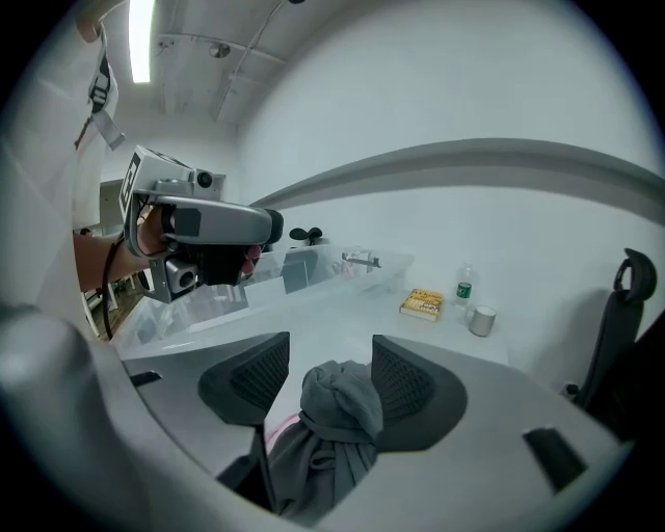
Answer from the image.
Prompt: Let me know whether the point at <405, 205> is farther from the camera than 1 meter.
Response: nope

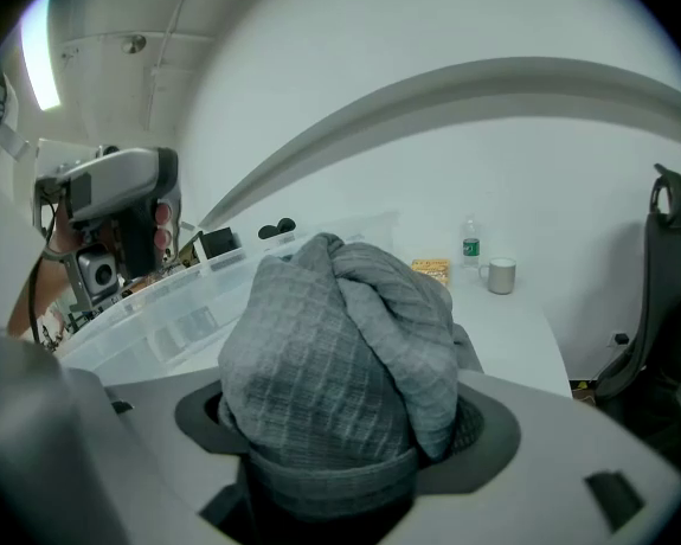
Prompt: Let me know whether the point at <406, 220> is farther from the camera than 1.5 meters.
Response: nope

